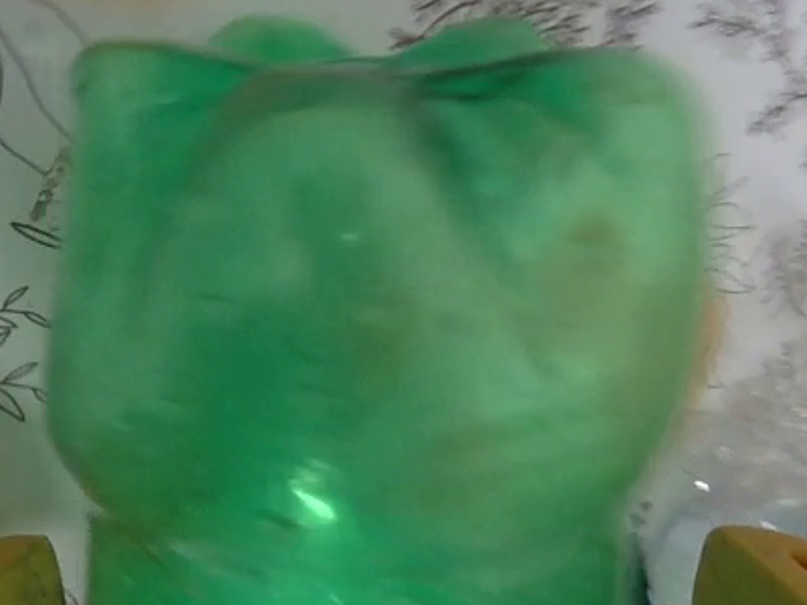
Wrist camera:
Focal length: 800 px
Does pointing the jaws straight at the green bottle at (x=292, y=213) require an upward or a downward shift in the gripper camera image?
up
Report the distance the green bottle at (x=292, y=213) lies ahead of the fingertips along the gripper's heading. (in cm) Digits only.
1.8
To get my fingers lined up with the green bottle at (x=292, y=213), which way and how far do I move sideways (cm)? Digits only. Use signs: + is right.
-1.0
